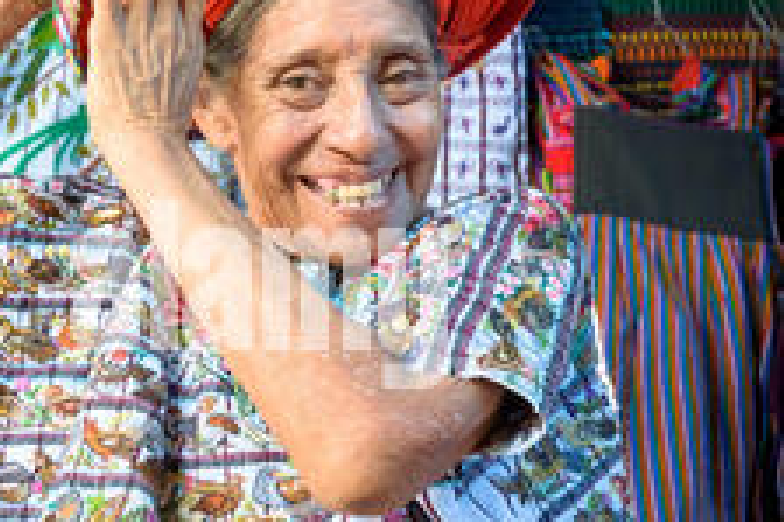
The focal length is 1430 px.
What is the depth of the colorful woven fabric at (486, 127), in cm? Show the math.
Edge pixels: (516, 31), (515, 196)
Physical size ~ 27.9 cm
Apparent size = sqrt((516 - 515)**2 + (196 - 31)**2) = 165 px
Distance from the camera = focal length * physical size / apparent size = 1430 * 27.9 / 165 = 241.8 cm
